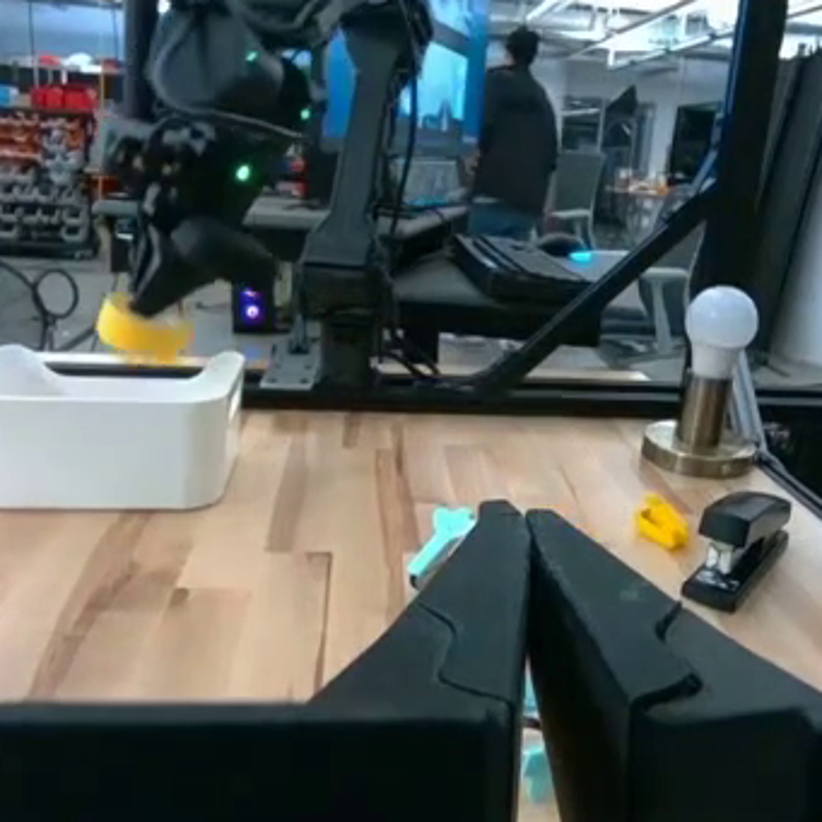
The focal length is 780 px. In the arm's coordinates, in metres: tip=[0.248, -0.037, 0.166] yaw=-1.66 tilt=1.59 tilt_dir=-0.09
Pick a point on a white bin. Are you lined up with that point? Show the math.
White bin: pixel (56, 442)
Where the gripper would land if lowered straight down: below the image
Offset right in the image ~ -0.210 m
Offset up in the image ~ 0.279 m
Image right, in the arm's axes = (cos(yaw), sin(yaw)) = (cos(-1.66), sin(-1.66)) = (-0.089, -0.996)
Image up, in the arm's axes = (-sin(yaw), cos(yaw)) = (0.996, -0.089)
Move = offset right * image right + offset up * image up = -0.210 * (-0.089, -0.996) + 0.279 * (0.996, -0.089) = (0.297, 0.184) m
New position = tip + move = (0.248, -0.037) + (0.297, 0.184) = (0.545, 0.147) m
Length of the move = sqrt(0.297**2 + 0.184**2) = 0.349 m
Lined up (within 0.02 m)? 0.349 >= 0.02, so no
